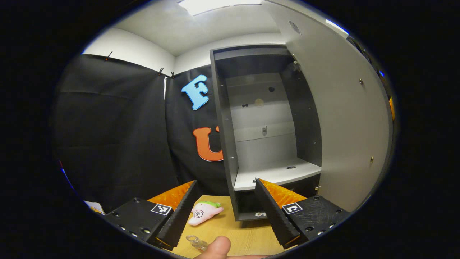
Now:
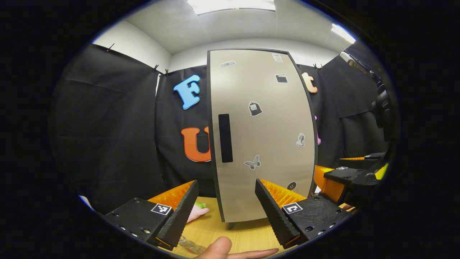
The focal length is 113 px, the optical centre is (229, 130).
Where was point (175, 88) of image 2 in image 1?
[183, 90]
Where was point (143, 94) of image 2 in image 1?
[151, 98]
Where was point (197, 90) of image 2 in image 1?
[205, 90]
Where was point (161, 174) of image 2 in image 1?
[176, 176]
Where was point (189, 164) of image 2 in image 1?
[203, 164]
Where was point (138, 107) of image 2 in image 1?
[148, 111]
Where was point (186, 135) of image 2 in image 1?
[198, 135]
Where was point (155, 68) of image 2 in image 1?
[160, 71]
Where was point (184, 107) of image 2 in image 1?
[194, 108]
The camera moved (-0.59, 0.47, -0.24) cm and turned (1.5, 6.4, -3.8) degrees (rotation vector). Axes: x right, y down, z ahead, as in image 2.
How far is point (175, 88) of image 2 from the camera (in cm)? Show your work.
Same point in image 1: (183, 90)
Lens distortion: too large to triangulate
Estimated depth ≈ 87.1 cm
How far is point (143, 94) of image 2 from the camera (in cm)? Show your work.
Same point in image 1: (151, 98)
Lens distortion: too large to triangulate
Estimated depth ≈ 68.6 cm
